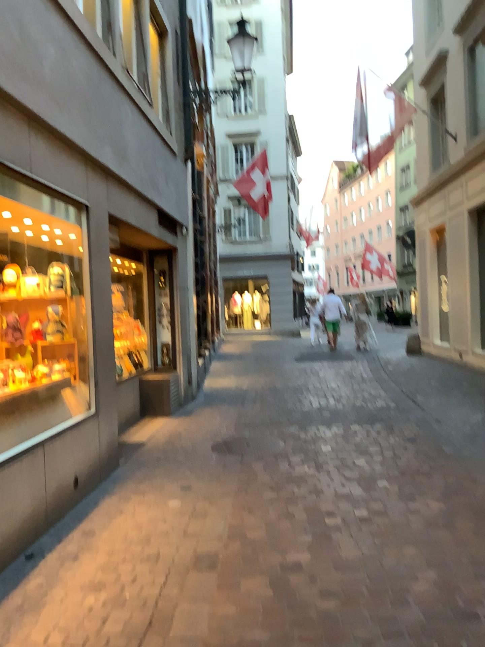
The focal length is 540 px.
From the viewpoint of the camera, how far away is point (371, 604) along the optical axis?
2.40 metres

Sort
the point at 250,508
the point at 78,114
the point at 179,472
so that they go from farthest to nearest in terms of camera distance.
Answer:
the point at 179,472
the point at 78,114
the point at 250,508

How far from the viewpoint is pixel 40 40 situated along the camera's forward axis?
3451 millimetres

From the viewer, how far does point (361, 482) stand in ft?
13.0

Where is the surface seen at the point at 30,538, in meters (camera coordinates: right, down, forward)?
(-1.21, 1.27, 3.08)

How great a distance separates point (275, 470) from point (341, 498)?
831 mm

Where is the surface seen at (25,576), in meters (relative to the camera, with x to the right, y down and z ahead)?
(-1.09, 1.31, 2.70)

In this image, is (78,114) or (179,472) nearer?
(78,114)

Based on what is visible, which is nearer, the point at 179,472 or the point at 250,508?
the point at 250,508

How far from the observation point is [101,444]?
4.27 m

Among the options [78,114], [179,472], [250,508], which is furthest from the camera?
[179,472]

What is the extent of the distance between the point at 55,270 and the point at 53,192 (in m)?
0.62

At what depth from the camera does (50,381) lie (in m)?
3.75

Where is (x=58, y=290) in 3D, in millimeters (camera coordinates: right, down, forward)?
(-1411, -198, 4137)

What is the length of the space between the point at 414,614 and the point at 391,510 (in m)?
1.15

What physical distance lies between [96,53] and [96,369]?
2.54 m

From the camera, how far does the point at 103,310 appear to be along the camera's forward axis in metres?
4.44

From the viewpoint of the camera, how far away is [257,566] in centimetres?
276

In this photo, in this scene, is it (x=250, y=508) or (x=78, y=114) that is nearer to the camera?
(x=250, y=508)

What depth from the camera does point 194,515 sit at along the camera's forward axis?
3484 mm

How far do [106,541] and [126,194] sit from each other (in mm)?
3017

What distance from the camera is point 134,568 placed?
275 centimetres

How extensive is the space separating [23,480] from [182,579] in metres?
1.08
